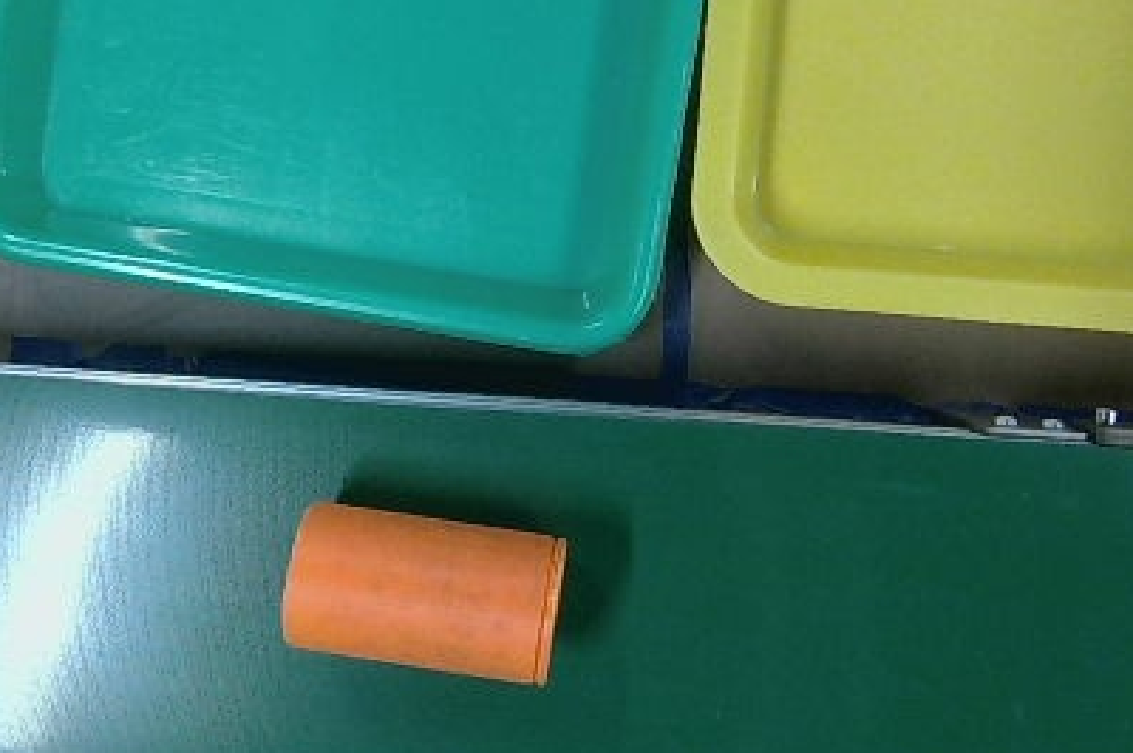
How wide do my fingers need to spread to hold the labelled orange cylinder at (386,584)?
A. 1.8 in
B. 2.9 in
A

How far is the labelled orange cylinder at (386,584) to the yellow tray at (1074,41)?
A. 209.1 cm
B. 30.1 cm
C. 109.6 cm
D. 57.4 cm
B

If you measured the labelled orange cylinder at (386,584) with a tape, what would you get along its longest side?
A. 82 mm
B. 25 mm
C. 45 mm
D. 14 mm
A

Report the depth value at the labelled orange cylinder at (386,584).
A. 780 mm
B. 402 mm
B

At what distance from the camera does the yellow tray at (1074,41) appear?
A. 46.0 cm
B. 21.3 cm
A

